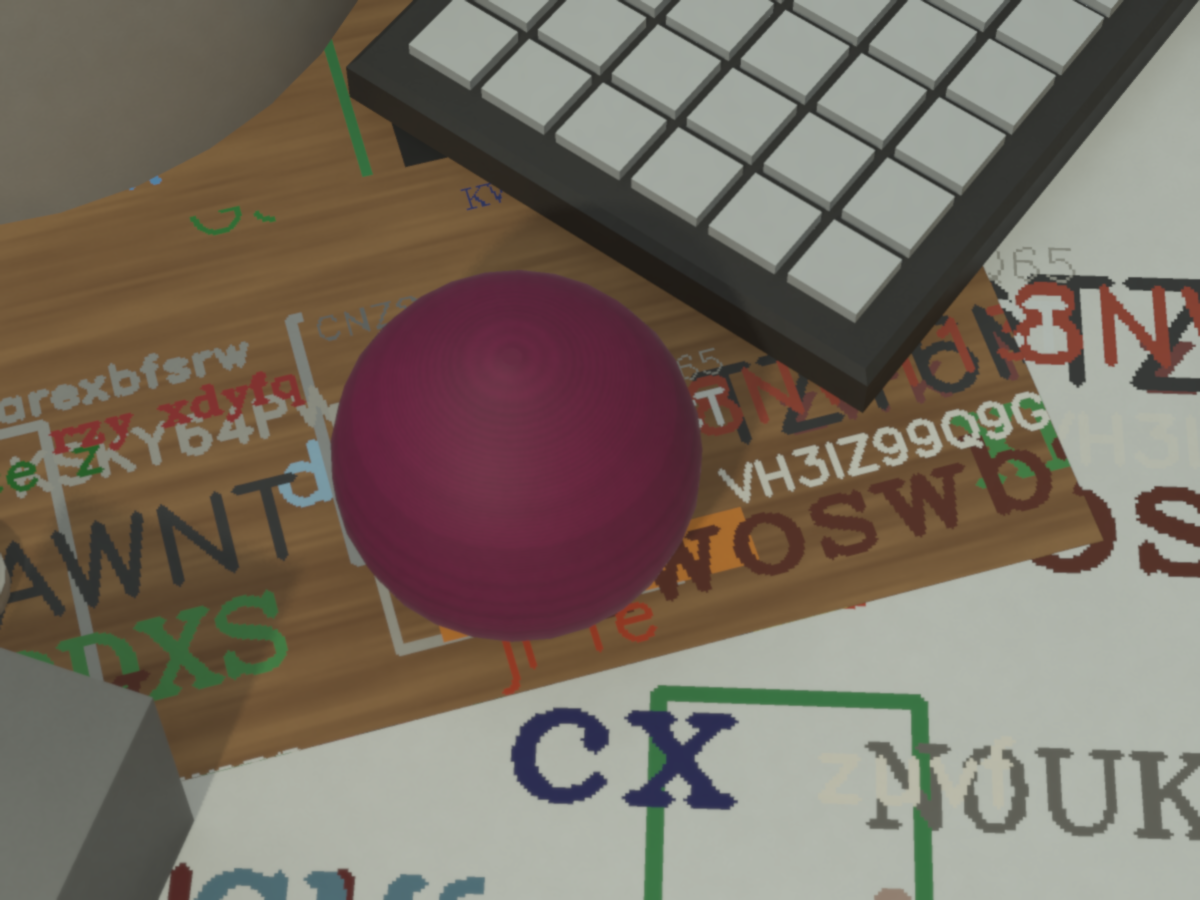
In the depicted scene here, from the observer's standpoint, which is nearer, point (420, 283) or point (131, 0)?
point (131, 0)

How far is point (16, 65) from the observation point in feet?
1.64

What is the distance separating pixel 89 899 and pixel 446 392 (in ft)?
0.33

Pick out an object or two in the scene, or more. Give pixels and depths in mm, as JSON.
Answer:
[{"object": "ball", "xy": [516, 456], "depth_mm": 442}]

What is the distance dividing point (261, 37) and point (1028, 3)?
15.9 cm

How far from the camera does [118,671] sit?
1.610 feet

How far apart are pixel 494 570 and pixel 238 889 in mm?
77

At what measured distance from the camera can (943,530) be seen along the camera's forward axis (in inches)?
19.93

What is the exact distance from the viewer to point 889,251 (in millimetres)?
522

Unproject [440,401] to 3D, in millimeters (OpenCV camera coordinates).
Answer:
(-27, -8, 446)

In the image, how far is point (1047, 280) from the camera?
0.54m

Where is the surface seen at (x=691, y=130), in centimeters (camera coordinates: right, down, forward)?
(1.9, -6.5, 53.7)

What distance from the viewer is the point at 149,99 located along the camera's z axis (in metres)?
0.53

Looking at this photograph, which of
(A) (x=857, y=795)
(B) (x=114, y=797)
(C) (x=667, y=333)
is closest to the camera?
(B) (x=114, y=797)

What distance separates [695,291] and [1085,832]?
13.1 cm

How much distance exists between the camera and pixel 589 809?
0.48 m

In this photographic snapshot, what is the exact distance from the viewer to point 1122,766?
1.581 feet

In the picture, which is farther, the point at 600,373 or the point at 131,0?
the point at 131,0
